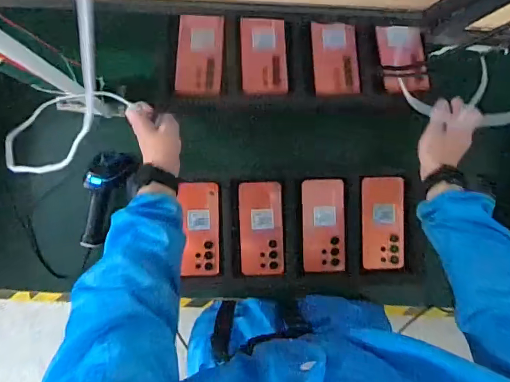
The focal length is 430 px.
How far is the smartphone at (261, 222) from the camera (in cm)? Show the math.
Opposite edges: (259, 182), (263, 275)
Actual size across the line of sight ~ 17.0 cm
Apparent size = sqrt((263 - 259)**2 + (275 - 182)**2) = 93 px
Distance from the camera = focal length * actual size / apparent size = 430 * 17.0 / 93 = 78.6 cm
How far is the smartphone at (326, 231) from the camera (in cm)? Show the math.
Opposite edges: (322, 179), (324, 272)
Actual size across the line of sight ~ 16.9 cm
Apparent size = sqrt((324 - 322)**2 + (272 - 179)**2) = 93 px
Distance from the camera = focal length * actual size / apparent size = 430 * 16.9 / 93 = 78.1 cm
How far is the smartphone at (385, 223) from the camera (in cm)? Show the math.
Opposite edges: (383, 176), (382, 269)
Actual size across the line of sight ~ 16.8 cm
Apparent size = sqrt((383 - 382)**2 + (269 - 176)**2) = 93 px
Distance from the camera = focal length * actual size / apparent size = 430 * 16.8 / 93 = 77.7 cm
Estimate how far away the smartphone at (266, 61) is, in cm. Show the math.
Opposite edges: (262, 18), (265, 94)
Actual size across the line of sight ~ 13.1 cm
Apparent size = sqrt((265 - 262)**2 + (94 - 18)**2) = 76 px
Distance from the camera = focal length * actual size / apparent size = 430 * 13.1 / 76 = 74.1 cm
